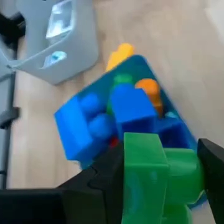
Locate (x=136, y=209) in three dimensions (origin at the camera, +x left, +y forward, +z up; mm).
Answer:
(-10, 82, -40)

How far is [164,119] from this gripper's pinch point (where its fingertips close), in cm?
11.2

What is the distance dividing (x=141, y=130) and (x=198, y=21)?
23.3 centimetres

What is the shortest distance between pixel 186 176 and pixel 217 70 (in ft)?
0.730

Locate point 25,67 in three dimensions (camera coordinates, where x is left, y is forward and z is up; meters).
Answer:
(0.144, 0.363, 0.075)

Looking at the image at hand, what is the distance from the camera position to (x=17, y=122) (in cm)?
44.1

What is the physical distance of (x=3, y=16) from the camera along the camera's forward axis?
20.67 inches

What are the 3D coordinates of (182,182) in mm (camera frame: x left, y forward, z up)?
(-30, 82, -30)

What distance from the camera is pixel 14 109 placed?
44.8cm

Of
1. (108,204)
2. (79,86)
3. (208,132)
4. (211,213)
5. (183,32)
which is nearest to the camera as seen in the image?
(108,204)

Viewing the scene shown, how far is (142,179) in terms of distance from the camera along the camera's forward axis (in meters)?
0.078

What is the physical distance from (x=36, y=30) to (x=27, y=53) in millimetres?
68

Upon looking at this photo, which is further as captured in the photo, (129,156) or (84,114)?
(84,114)

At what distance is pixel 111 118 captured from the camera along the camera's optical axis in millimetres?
220

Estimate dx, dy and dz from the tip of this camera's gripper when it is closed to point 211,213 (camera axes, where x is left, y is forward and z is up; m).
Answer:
(-0.080, 0.096, -0.091)

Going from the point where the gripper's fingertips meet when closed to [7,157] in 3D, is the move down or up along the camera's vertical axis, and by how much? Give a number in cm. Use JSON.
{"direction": "down", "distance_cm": 6.7}

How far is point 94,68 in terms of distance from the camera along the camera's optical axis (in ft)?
1.249

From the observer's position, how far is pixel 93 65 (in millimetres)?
382

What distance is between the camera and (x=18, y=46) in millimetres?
551

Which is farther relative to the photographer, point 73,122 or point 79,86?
point 79,86

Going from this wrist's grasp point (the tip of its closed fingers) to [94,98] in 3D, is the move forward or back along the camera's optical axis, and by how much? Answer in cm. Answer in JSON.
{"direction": "forward", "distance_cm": 12.6}

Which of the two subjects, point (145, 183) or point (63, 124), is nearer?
point (145, 183)

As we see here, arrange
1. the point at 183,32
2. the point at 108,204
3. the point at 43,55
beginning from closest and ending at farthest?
the point at 108,204 < the point at 183,32 < the point at 43,55

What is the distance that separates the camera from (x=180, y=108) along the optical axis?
26.4cm

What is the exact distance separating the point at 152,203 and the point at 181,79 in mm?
232

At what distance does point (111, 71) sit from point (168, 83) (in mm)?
88

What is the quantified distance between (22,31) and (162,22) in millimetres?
389
